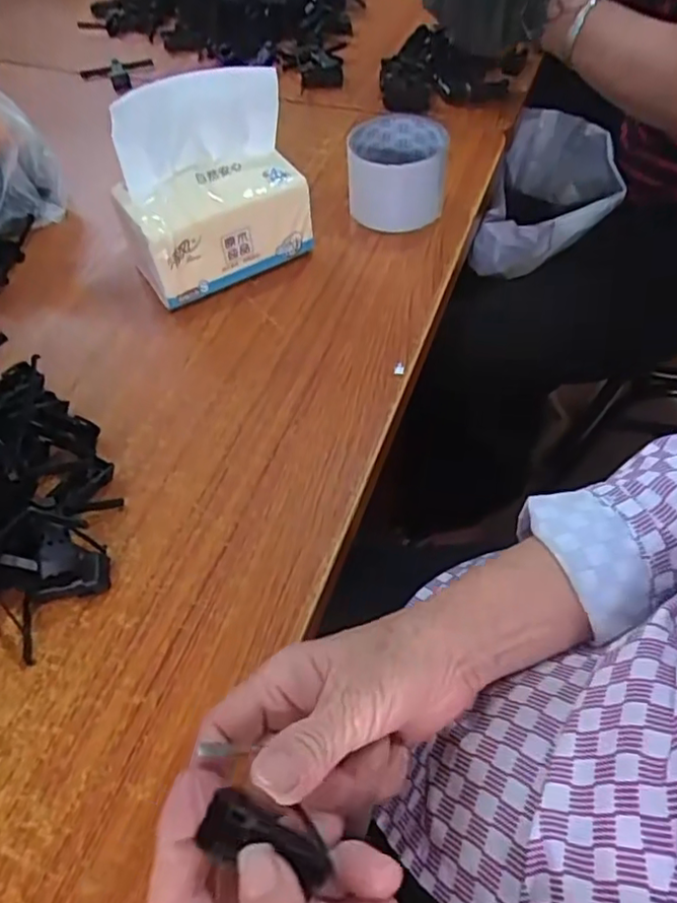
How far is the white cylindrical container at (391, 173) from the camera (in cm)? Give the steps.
Endpoints: (397, 113), (397, 234)
Physical size ≈ 10.7 cm
Size in pixels = 234 − 113 = 121 px
Focal length ≈ 620 px
Depth = focal length × physical size / size in pixels = 620 × 10.7 / 121 = 54.8 cm
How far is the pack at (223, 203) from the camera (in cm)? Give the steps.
Endpoints: (178, 75), (235, 284)
Physical size ≈ 17.0 cm
Size in pixels = √((235 − 178)² + (284 − 75)²) = 217 px
Depth = focal length × physical size / size in pixels = 620 × 17.0 / 217 = 48.6 cm
